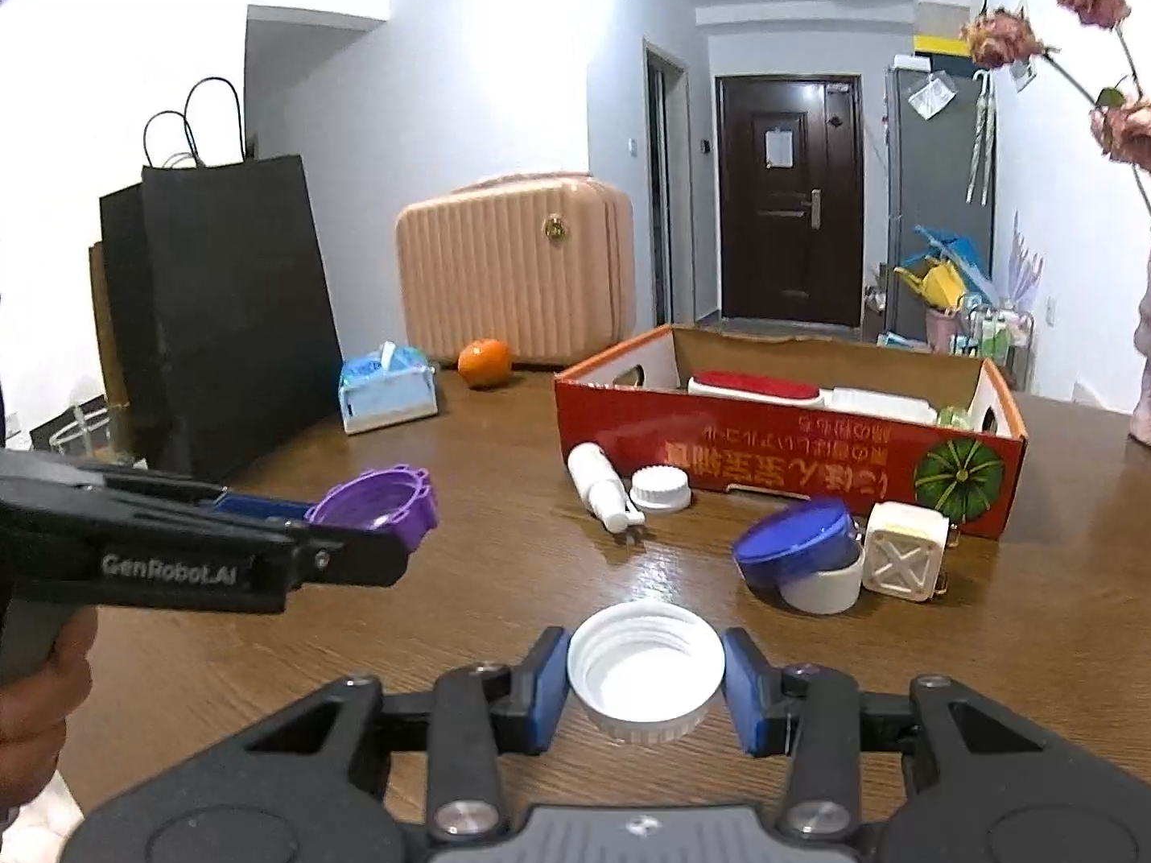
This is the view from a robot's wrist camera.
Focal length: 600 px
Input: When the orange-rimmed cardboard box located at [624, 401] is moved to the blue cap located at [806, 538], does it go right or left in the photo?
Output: right
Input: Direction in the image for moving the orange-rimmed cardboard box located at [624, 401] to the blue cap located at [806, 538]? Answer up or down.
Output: down
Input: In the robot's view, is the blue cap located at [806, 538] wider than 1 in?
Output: yes
